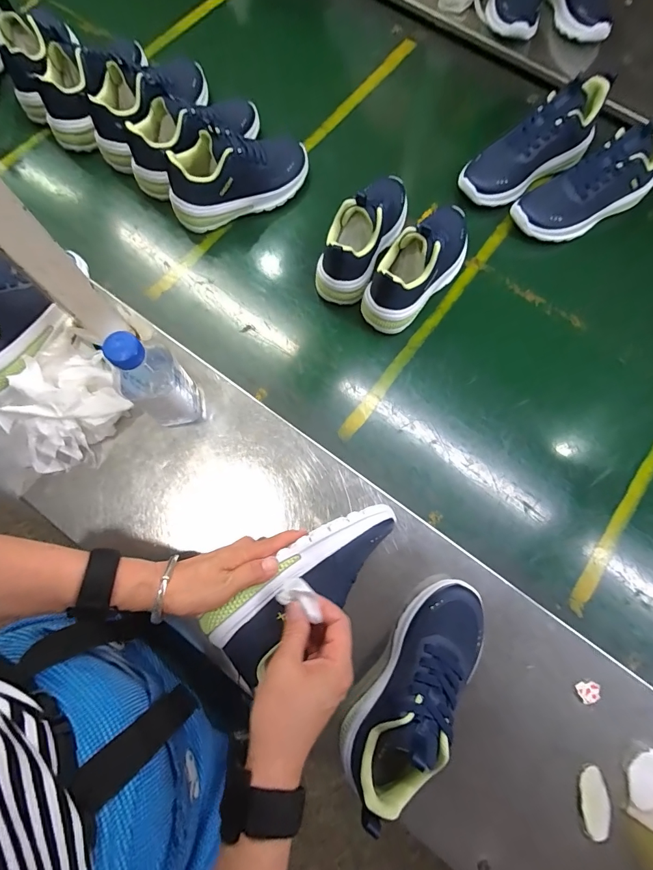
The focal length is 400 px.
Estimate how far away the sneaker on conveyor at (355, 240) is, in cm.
56.3
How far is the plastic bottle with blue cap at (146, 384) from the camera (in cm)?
43.5
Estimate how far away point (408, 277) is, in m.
0.503
